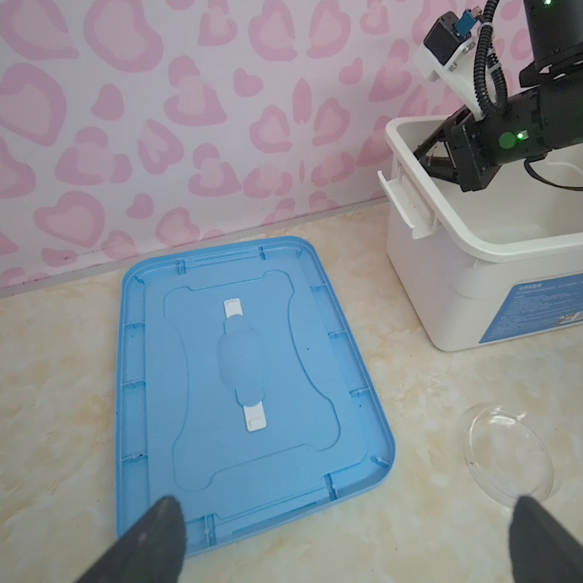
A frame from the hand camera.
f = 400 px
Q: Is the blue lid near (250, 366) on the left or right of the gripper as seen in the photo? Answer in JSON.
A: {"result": "left"}
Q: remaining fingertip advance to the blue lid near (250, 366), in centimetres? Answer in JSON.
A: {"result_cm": 29.3}
